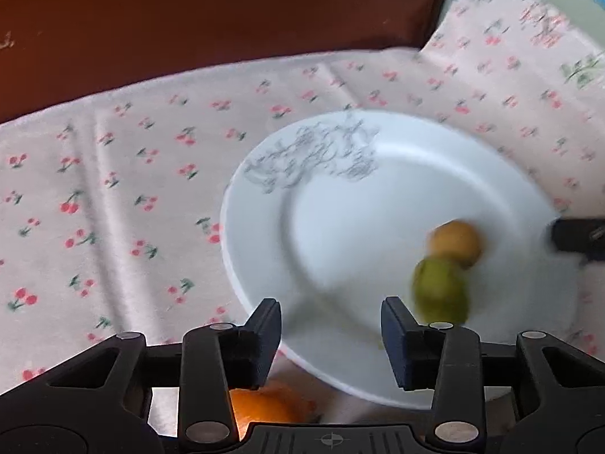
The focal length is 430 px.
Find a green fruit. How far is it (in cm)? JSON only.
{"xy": [440, 289], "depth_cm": 19.1}
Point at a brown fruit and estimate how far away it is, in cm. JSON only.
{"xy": [457, 242], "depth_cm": 21.4}
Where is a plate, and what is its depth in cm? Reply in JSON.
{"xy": [390, 177], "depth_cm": 26.4}
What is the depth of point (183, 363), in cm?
8.2
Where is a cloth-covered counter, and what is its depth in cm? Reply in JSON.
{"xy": [48, 211], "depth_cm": 20.8}
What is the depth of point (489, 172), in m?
0.271
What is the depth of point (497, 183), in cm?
26.4
